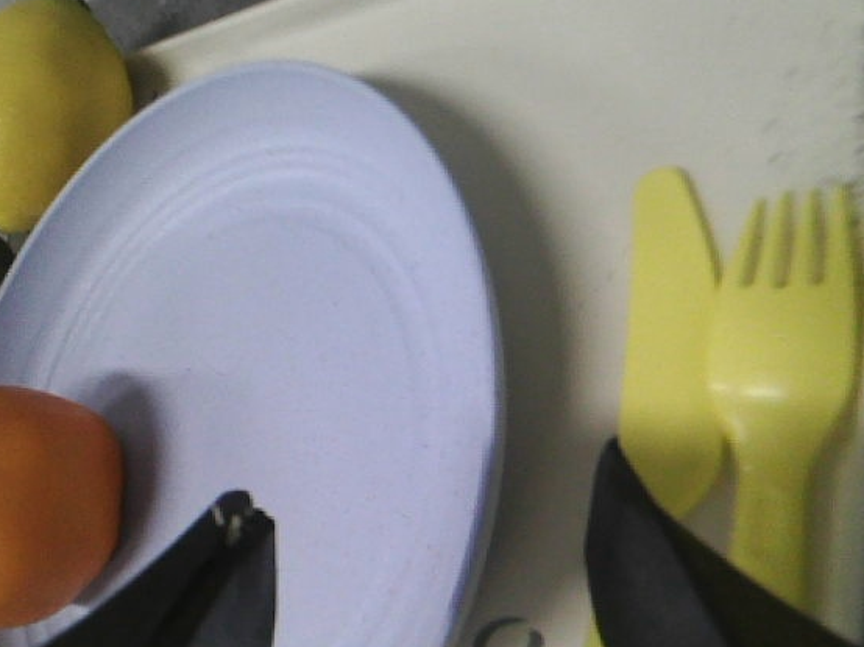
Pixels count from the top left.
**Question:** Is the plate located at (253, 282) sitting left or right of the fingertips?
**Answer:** left

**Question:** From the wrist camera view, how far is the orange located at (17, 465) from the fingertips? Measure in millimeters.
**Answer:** 146

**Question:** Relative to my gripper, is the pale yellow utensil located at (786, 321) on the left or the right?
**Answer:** right

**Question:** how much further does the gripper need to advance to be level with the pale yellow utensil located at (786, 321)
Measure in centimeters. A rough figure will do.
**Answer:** 4

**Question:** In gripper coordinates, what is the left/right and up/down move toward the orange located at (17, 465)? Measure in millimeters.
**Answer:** 111 left, 38 down

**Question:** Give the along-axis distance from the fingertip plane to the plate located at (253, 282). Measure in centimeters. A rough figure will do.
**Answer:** 14

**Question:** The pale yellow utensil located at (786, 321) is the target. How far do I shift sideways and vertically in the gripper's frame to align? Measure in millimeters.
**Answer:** 67 right, 22 up

